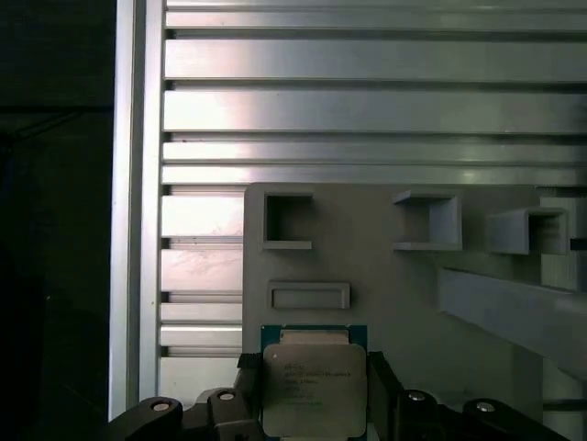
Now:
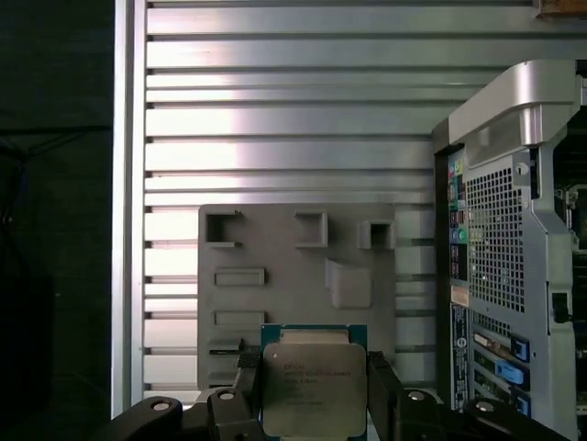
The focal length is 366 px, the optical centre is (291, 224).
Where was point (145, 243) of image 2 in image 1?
[161, 241]
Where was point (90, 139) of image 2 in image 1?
[88, 119]
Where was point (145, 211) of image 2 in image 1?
[162, 193]
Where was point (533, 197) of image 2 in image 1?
out of view
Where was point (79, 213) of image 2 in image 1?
[74, 205]
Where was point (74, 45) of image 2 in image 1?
[70, 16]
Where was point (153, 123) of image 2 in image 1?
[176, 60]
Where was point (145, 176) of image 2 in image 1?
[162, 140]
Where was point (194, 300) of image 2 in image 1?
[237, 330]
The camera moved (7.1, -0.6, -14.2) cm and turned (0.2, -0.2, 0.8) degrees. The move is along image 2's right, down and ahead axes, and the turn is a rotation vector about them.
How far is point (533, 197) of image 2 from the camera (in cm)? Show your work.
Match in image 1: out of view, so can't triangulate
Depth ≈ 25.7 cm
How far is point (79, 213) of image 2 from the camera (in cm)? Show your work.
Match in image 1: (74, 205)
Lens distortion: small
Without the rotation = (74, 205) rotated by (-0.2, 0.2, -0.8) degrees = (76, 209)
Disparity in y = 209 − 213 = -4 px, too small to triangulate
Depth ≈ 126.8 cm
